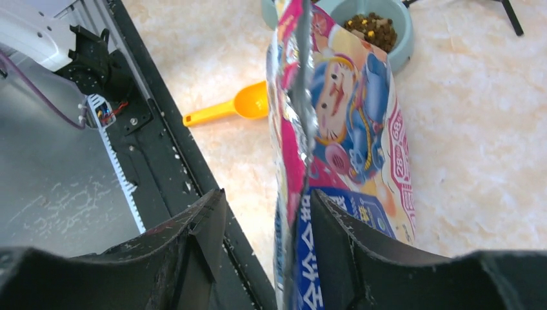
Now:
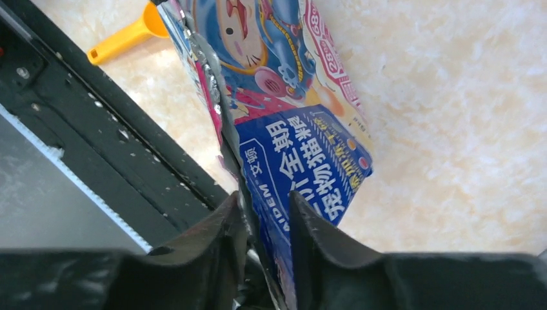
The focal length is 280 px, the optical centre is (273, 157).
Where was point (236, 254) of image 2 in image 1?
on the gripper
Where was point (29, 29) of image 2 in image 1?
[150, 92]
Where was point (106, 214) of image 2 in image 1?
hidden
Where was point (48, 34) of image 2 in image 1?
[161, 98]
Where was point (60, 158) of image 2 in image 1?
[132, 193]
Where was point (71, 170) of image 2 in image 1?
[136, 205]
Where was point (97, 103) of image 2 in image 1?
[176, 156]
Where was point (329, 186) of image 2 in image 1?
hidden
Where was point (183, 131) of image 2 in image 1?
[237, 196]
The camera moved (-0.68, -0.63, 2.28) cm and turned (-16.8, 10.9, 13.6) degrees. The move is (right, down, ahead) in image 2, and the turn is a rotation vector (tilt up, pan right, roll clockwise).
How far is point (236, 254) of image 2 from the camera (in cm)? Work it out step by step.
Same point in image 1: it moves with the camera, so can't triangulate
Depth ≈ 10.1 cm
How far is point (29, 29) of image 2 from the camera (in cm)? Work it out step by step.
Same point in image 1: (150, 92)
Lens distortion: small
With the camera's turn undone = (150, 92) rotated by (16.8, -10.9, -13.6) degrees = (34, 30)
Parallax in x = 34 − 29 = 5 px, too small to triangulate
Depth ≈ 43.6 cm
